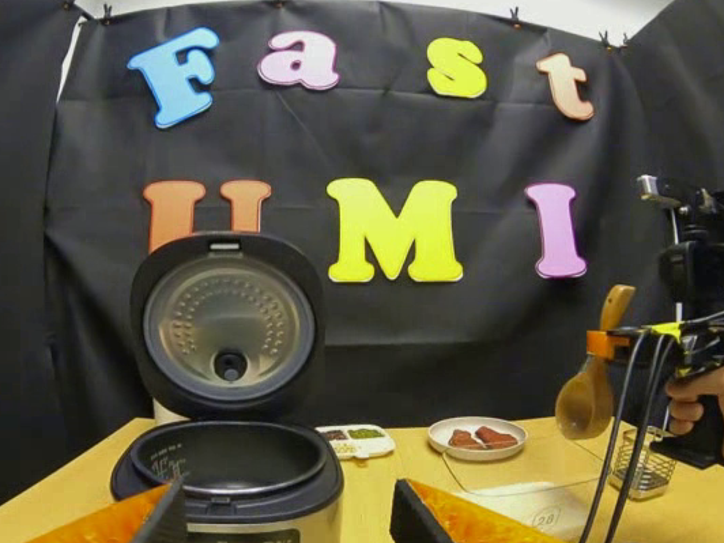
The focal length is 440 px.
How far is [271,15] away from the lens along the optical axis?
3.573 ft

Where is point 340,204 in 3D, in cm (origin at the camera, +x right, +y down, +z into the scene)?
(-5.1, -19.4, 109.8)

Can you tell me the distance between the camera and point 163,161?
1.01m

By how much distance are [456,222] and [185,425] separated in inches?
35.73

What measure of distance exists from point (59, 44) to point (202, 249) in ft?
3.54

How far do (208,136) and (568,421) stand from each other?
1.06 metres

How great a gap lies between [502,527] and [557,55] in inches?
62.00

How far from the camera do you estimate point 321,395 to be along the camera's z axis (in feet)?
3.39

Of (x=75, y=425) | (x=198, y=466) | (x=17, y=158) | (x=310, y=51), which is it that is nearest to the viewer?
(x=198, y=466)

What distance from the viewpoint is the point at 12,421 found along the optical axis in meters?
0.70

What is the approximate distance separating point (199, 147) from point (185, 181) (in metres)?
0.11

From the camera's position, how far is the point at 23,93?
2.514 ft

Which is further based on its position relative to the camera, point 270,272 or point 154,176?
point 154,176

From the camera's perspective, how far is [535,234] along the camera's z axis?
1137 mm

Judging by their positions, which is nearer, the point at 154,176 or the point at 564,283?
the point at 154,176

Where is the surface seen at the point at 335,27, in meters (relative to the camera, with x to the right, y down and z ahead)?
(-0.051, -0.833, 1.114)

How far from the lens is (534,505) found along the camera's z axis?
410 mm

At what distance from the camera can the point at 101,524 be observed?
9.0cm

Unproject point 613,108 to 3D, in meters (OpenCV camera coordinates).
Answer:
(0.861, -0.629, 1.187)

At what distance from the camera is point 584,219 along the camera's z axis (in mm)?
1144

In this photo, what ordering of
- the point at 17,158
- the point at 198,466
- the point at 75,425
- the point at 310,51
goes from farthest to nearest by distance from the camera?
the point at 310,51 → the point at 75,425 → the point at 17,158 → the point at 198,466

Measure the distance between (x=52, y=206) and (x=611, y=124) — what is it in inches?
66.12

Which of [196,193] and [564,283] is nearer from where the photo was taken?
[196,193]
